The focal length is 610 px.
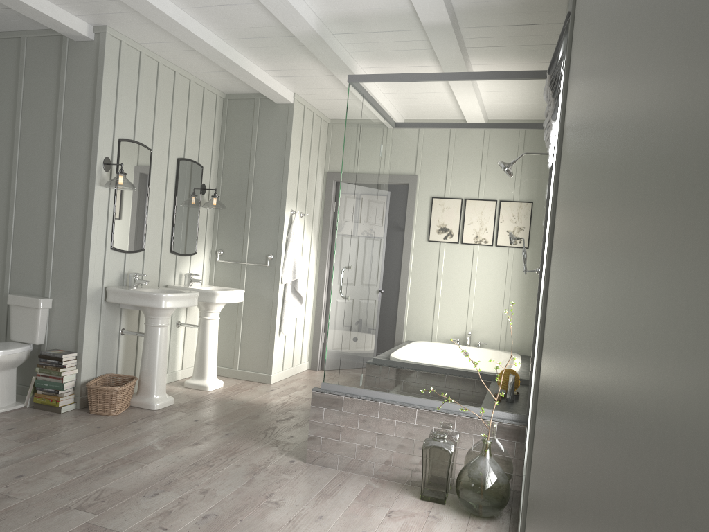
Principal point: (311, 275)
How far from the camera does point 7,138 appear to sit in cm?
472

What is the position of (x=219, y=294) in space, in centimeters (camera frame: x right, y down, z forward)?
(-79, 16, 522)

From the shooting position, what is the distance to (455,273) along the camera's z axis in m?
3.46

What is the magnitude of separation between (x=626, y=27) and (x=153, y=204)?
16.4 ft

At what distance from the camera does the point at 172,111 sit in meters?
5.24

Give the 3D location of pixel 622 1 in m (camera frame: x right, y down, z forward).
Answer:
(0.21, -0.19, 0.41)

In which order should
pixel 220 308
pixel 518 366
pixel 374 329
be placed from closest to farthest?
1. pixel 518 366
2. pixel 374 329
3. pixel 220 308

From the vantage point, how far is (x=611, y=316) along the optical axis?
0.32m

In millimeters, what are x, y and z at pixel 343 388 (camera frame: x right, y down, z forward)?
(188, 676, 3672)

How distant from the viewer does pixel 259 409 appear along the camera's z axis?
16.1ft

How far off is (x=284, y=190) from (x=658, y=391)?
572 centimetres

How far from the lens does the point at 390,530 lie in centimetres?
290

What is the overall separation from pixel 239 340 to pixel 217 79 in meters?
2.45

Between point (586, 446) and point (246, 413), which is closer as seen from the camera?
point (586, 446)

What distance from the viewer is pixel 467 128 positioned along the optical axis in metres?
3.44

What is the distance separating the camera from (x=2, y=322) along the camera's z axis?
4.73 m

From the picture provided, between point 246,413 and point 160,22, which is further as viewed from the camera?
point 246,413

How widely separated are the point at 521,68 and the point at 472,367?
2439 millimetres

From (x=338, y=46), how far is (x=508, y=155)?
5.29 feet

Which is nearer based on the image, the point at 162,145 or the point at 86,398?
the point at 86,398

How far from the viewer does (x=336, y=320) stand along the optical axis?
12.2 feet

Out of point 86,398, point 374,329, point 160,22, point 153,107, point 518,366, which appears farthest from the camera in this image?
point 153,107

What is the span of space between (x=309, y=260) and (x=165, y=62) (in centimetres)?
250
